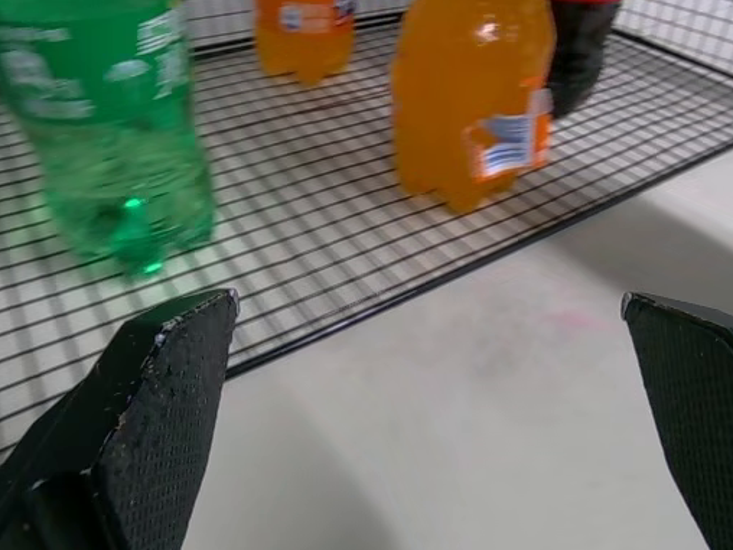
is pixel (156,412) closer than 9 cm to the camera yes
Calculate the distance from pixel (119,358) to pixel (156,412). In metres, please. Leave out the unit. 0.008
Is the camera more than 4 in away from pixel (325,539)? yes
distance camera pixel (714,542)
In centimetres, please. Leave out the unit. 7.5
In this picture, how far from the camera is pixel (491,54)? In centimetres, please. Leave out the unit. 21.2
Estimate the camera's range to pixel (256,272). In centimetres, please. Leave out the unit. 22.8
